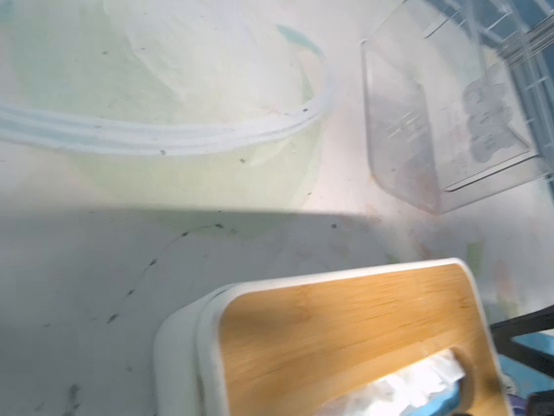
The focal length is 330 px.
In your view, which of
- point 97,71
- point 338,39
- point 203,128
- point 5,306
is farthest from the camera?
point 338,39

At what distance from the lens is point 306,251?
223 mm

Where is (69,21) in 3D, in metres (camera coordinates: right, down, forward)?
(-0.107, -0.090, 0.189)

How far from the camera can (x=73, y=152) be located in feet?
0.55

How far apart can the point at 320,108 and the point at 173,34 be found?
0.392 feet

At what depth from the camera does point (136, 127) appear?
18.8 centimetres

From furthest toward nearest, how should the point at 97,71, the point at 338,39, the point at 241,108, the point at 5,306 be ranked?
the point at 338,39 > the point at 241,108 > the point at 97,71 > the point at 5,306

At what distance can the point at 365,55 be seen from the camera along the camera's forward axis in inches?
13.73

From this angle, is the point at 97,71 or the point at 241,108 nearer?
the point at 97,71

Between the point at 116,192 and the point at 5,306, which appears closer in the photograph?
the point at 5,306

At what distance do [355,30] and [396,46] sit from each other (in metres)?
0.08

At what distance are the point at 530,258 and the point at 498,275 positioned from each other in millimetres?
126

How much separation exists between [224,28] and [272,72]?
42 millimetres

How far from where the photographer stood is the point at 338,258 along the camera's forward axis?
0.24 metres

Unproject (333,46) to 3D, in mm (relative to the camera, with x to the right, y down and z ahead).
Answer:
(55, -142, 320)

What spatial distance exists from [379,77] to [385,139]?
73 millimetres

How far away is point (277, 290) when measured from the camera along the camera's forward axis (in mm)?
115

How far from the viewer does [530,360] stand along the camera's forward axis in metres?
0.19

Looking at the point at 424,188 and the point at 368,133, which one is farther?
the point at 424,188

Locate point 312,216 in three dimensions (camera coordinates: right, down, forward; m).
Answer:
(0.026, 0.007, 0.236)

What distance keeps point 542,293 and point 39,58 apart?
58.4cm

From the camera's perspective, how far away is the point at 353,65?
330 millimetres

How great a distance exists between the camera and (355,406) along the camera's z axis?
12.3 centimetres
